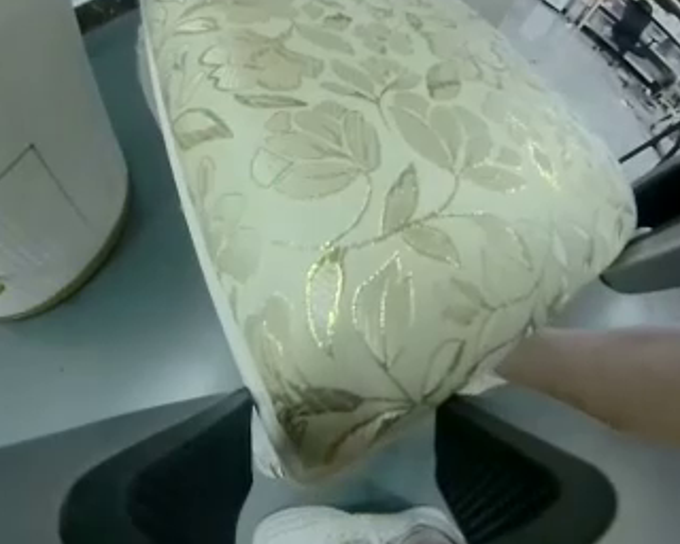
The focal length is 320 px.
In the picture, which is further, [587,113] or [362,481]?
[587,113]

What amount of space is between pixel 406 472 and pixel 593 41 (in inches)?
241.60

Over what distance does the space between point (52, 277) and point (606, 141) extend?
9.697 ft

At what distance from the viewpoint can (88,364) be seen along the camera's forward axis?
396mm

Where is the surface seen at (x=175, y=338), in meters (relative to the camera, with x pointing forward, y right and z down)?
(0.445, -0.243, 0.102)

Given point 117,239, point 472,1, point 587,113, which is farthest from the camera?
point 587,113

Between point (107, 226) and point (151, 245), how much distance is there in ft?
0.256

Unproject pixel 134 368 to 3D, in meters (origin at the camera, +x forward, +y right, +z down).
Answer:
(0.416, -0.296, 0.145)

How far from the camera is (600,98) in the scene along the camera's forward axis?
221.7 cm

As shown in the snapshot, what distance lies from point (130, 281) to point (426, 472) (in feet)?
1.836

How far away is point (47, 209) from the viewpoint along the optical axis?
1.058ft

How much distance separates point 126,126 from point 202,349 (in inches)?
18.88

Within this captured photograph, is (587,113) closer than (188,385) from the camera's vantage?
No

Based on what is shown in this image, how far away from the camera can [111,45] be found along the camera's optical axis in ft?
2.006

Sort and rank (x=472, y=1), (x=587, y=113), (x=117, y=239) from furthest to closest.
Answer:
1. (x=587, y=113)
2. (x=117, y=239)
3. (x=472, y=1)

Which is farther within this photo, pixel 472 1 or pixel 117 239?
pixel 117 239

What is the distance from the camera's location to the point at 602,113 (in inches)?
81.02

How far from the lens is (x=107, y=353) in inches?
16.15

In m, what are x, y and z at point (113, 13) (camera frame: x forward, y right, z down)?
(0.642, -0.661, -0.735)

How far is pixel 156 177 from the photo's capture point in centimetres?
52.2

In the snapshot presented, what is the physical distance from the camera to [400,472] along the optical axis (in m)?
0.466

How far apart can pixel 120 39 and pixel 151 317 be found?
0.767 m

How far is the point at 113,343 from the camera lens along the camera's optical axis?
1.371 feet
